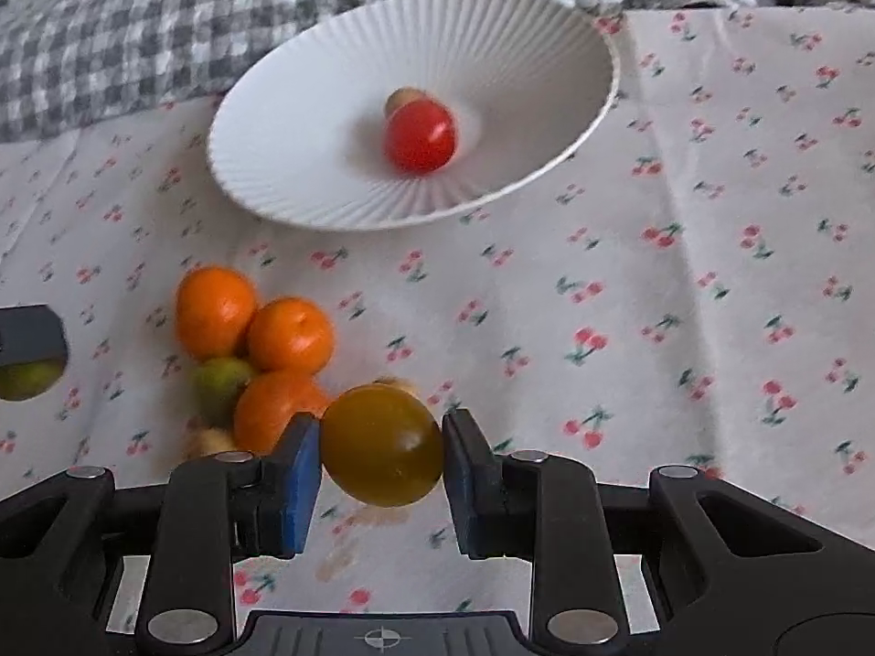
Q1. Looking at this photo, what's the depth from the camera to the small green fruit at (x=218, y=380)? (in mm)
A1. Its depth is about 263 millimeters.

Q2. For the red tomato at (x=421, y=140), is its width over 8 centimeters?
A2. nope

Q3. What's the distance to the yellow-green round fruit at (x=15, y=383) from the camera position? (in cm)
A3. The yellow-green round fruit at (x=15, y=383) sits about 19.7 centimeters away.

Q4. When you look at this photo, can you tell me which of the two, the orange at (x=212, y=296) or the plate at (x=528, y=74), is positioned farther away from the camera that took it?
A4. The more distant is the plate.

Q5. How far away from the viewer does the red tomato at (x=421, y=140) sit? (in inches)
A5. Somewhere near 13.1 inches.

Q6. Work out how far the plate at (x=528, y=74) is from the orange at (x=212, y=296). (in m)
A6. Around 0.206 meters, point to point.

